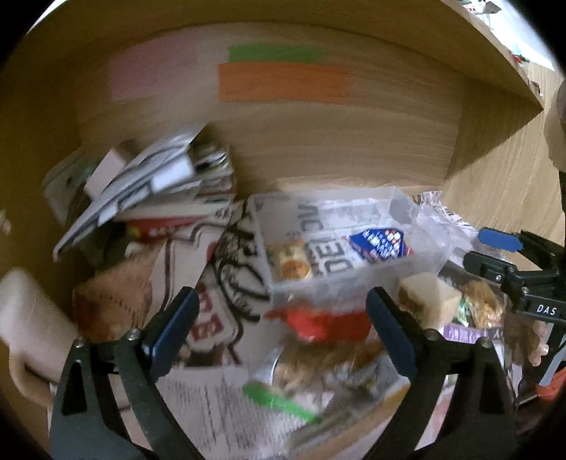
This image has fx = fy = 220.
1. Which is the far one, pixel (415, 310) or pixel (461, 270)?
Pixel (461, 270)
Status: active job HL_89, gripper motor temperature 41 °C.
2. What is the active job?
HL_89
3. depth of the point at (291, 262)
Approximately 10 inches
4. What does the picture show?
A robot gripper reaches over a table with a patterned cloth, where wrapped packets lie in and around a white bin beside a messy stack of papers.
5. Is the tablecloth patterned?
Yes, the tablecloth has a pattern.
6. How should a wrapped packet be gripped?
Gently, without crushing it.
